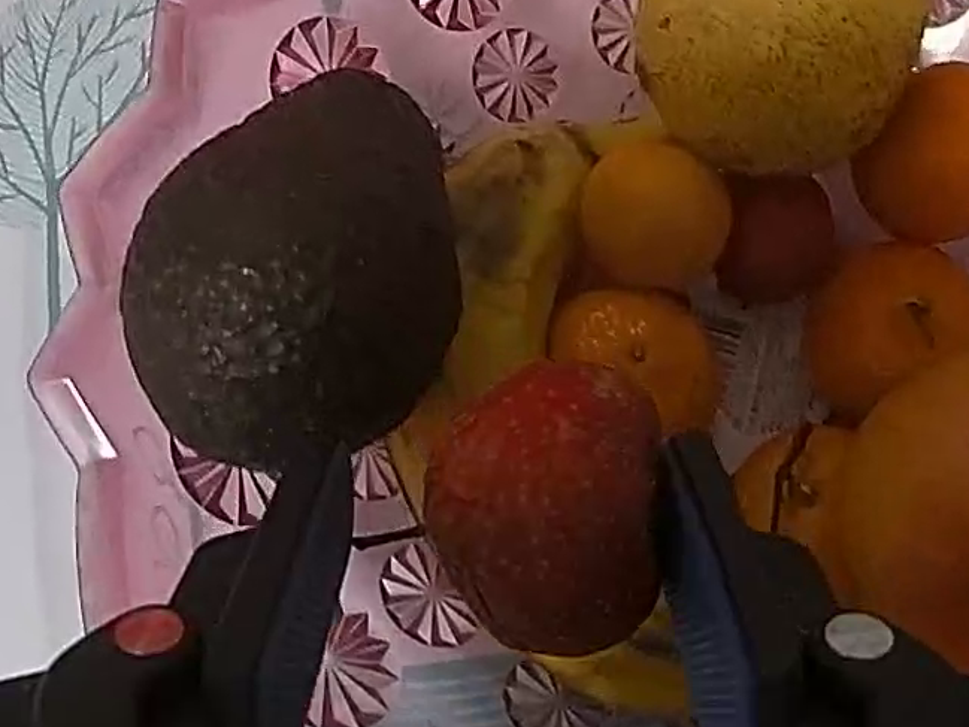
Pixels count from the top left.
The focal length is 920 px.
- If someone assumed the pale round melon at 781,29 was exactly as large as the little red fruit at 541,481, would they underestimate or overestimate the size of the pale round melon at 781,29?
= underestimate
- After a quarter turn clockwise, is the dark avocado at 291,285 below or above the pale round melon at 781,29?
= above
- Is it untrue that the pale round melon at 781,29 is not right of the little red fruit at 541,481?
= yes
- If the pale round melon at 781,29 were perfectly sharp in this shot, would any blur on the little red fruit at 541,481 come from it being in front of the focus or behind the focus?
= in front of the focus
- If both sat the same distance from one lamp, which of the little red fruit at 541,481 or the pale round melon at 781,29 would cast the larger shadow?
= the pale round melon
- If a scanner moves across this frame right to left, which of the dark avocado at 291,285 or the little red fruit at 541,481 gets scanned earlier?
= the little red fruit
